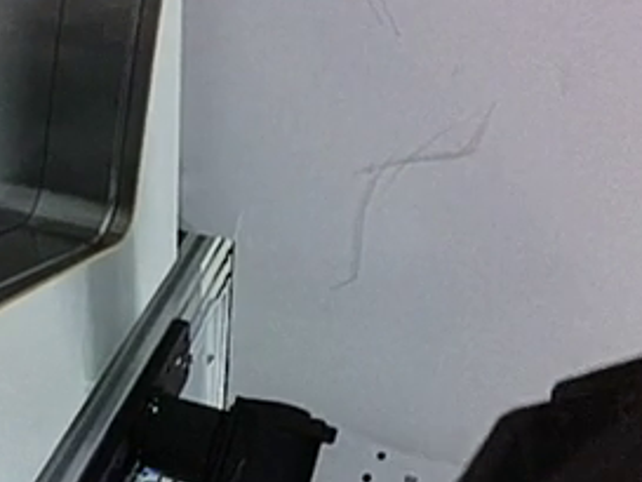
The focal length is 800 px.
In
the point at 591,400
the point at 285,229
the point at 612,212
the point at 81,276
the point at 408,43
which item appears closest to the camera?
the point at 591,400

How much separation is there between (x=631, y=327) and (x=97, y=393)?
452 millimetres

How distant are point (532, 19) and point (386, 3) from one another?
4.10 inches

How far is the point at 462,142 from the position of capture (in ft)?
1.998

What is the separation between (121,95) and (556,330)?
0.467 m

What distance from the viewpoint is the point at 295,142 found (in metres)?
0.633

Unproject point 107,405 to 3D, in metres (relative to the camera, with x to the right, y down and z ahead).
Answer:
(-0.150, 0.116, 0.540)

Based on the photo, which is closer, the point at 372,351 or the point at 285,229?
the point at 285,229

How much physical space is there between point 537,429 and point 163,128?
434 millimetres

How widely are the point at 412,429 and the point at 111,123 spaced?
1.717 ft

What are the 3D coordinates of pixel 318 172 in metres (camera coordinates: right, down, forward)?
(-0.002, -0.055, 0.645)

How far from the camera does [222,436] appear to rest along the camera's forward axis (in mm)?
559

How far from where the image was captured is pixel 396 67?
58.3 centimetres

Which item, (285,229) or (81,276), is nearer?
(81,276)

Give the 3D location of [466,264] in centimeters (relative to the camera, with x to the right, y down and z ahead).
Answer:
(12.3, 1.9, 66.7)

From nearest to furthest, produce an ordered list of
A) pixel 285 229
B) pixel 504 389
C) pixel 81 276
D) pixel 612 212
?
pixel 81 276 < pixel 612 212 < pixel 285 229 < pixel 504 389

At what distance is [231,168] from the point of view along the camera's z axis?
656 mm

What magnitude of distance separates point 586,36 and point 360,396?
0.407 metres

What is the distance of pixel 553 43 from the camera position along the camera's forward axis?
1.808 feet

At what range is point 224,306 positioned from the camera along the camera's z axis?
2.445ft

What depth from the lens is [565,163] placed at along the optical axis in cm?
60.1

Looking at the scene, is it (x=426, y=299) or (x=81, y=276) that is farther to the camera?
(x=426, y=299)

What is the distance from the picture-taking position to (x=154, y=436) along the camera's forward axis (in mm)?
567
